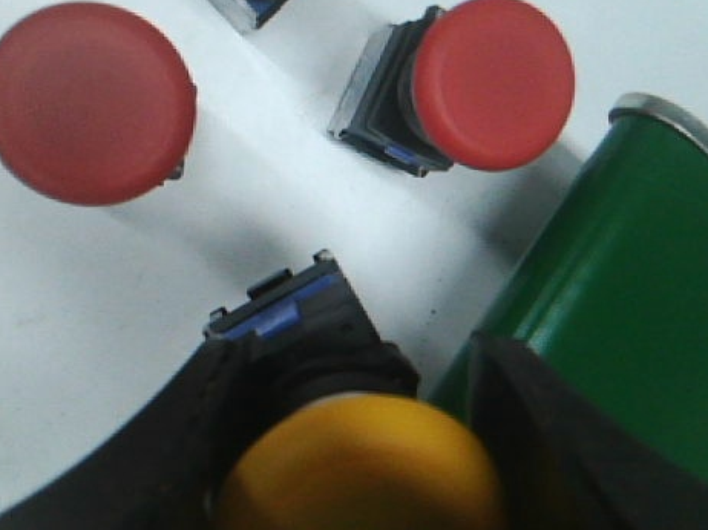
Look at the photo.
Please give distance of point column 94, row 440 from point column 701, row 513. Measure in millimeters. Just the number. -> 185
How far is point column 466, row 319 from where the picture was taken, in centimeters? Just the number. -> 25.1
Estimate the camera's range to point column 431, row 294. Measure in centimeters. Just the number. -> 24.6
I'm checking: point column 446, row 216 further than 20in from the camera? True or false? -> False
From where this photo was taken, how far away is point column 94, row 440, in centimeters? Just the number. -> 22.3
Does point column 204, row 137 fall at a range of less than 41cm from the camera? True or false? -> True
